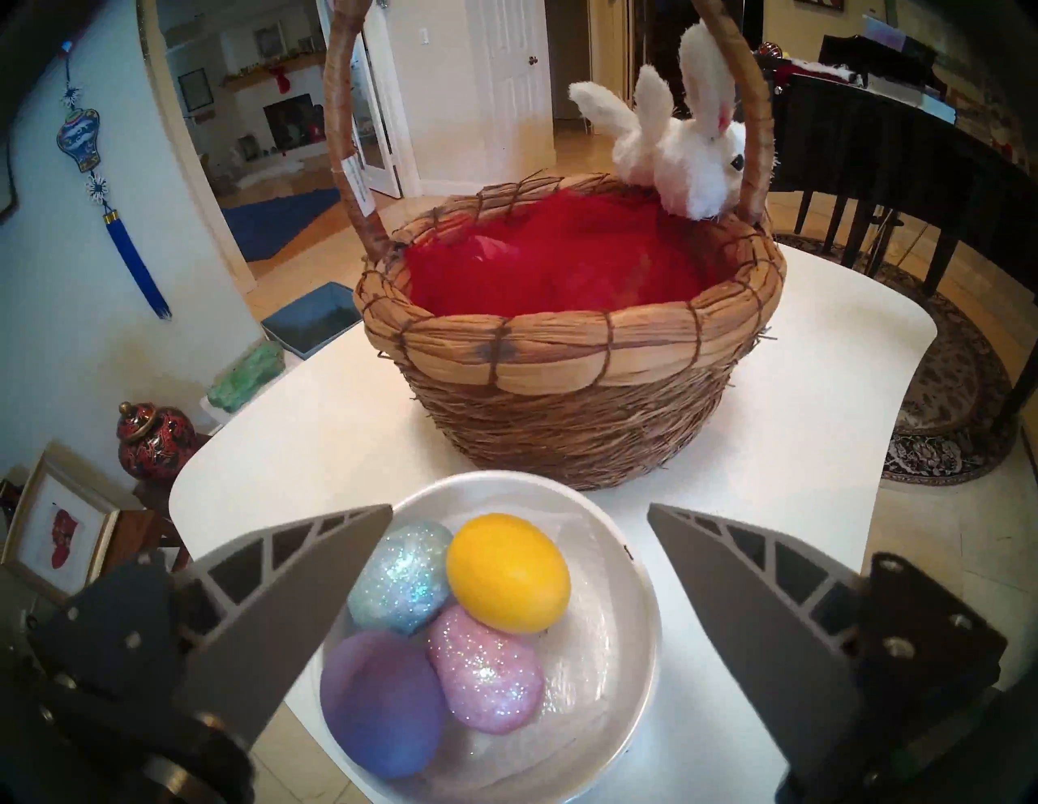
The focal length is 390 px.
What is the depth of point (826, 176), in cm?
92.9
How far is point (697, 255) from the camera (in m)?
0.234
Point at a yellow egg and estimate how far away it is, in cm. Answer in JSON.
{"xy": [507, 572], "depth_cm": 13.4}
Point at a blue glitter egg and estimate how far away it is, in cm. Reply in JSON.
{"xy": [401, 578], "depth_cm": 15.4}
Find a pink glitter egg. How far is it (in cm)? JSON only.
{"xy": [487, 676], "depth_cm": 13.1}
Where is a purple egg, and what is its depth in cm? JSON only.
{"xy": [378, 710], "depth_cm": 11.0}
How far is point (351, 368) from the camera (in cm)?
35.1
